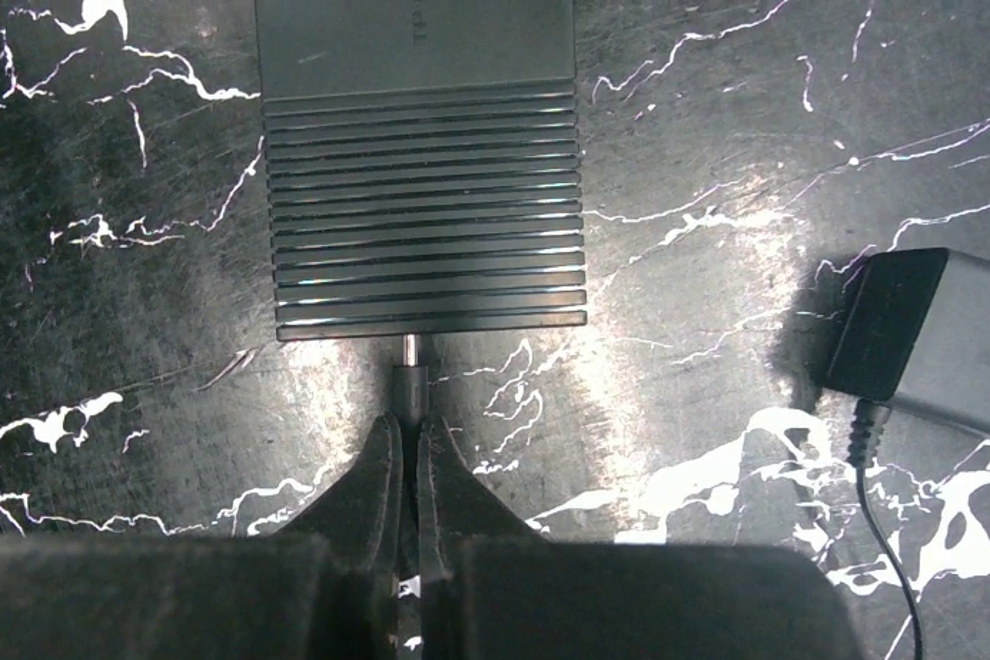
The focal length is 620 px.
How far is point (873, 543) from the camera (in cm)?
15.8
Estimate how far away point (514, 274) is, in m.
0.129
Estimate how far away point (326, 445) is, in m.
0.162
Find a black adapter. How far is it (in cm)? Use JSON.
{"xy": [930, 350], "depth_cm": 12.8}
